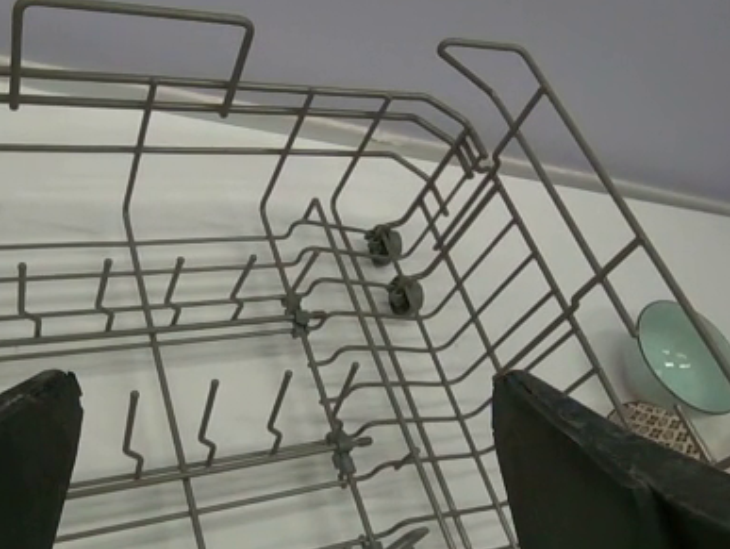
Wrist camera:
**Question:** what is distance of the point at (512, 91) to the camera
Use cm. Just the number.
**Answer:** 73.5

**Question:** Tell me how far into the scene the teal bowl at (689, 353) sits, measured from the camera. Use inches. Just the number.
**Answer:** 27.3

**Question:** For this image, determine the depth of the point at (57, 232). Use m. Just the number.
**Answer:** 0.519

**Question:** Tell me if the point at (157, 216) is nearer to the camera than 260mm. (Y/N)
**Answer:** N

